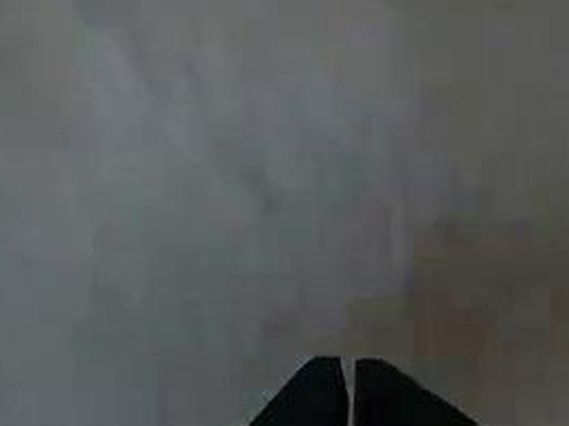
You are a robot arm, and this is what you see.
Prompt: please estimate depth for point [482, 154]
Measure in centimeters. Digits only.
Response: 10.4

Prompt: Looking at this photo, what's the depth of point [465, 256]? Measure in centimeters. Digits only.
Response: 10.6

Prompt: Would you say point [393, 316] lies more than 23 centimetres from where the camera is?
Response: No.

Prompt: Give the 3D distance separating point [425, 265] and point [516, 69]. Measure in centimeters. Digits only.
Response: 3.2

